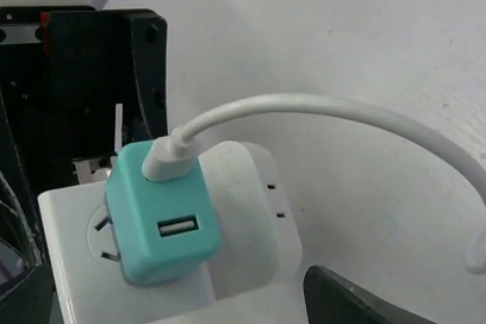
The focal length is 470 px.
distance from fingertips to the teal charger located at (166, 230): 2 cm
